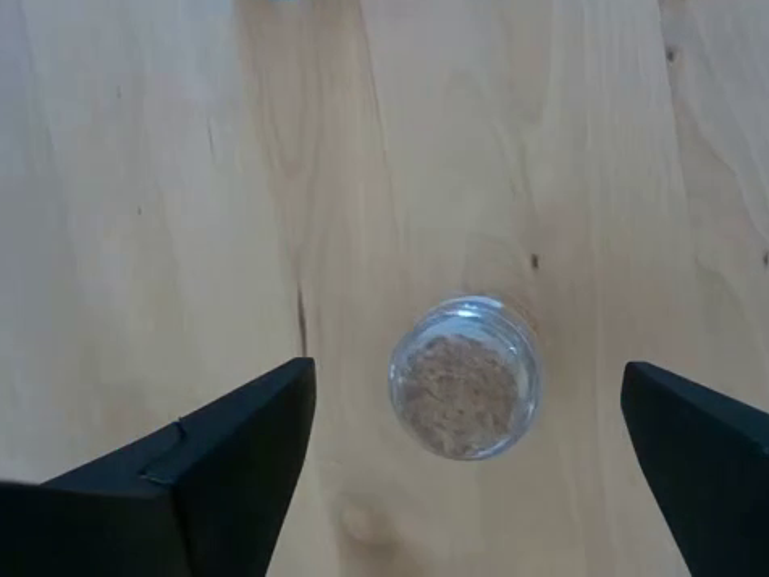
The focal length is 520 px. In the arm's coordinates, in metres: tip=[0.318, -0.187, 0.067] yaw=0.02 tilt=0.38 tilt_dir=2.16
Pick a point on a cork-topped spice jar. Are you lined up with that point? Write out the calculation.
Cork-topped spice jar: at (466, 366)
Spot straight below the gripper: (474, 370)
Gap right in the image: about -0.002 m
Gap up in the image: about 0.001 m
Image right, in the arm's axes = (cos(yaw), sin(yaw)) = (cos(0.02), sin(0.02)) = (1.000, 0.020)
Image up, in the arm's axes = (-sin(yaw), cos(yaw)) = (-0.020, 1.000)
Move = gap right * image right + gap up * image up = -0.002 * (1.000, 0.020) + 0.001 * (-0.020, 1.000) = (-0.002, 0.001) m
Goal = tip + move = (0.318, -0.187) + (-0.002, 0.001) = (0.316, -0.186) m
Distance to move = sqrt((-0.002)^2 + 0.001^2) = 0.002 m
Lined up (within 0.02 m)? 0.002 < 0.02, so yes
